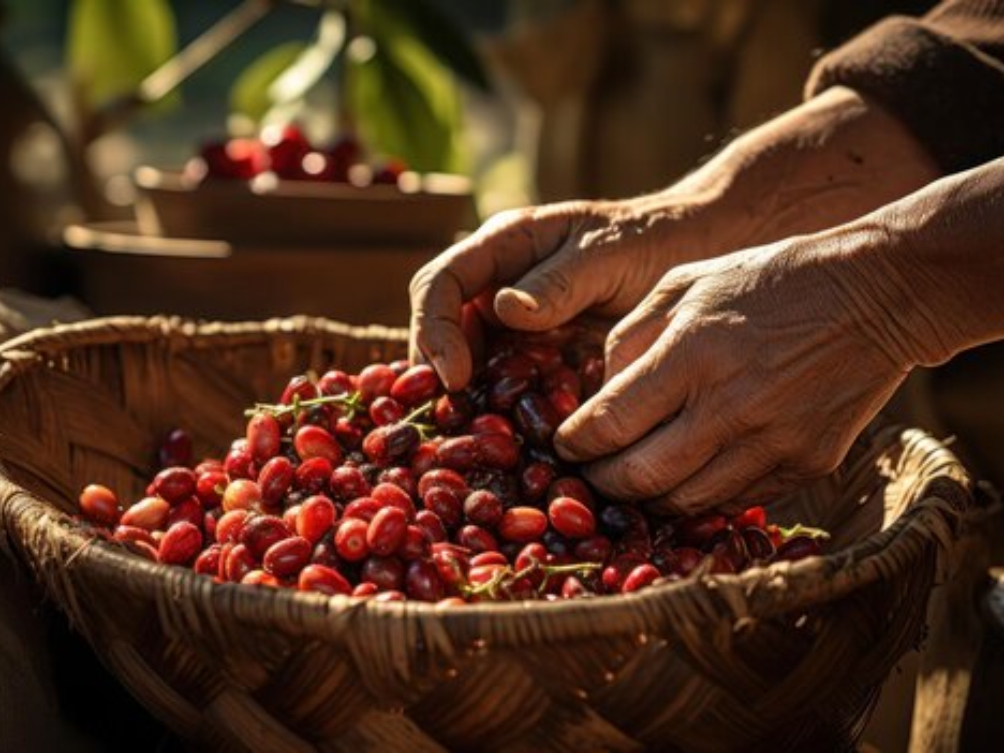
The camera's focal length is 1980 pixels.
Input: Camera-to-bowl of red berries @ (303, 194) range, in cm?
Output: 119.1
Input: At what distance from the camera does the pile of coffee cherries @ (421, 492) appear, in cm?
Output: 75.8
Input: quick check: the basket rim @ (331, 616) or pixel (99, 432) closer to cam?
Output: basket rim @ (331, 616)
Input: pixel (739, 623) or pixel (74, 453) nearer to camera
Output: pixel (739, 623)
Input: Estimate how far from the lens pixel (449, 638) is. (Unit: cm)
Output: 62.5
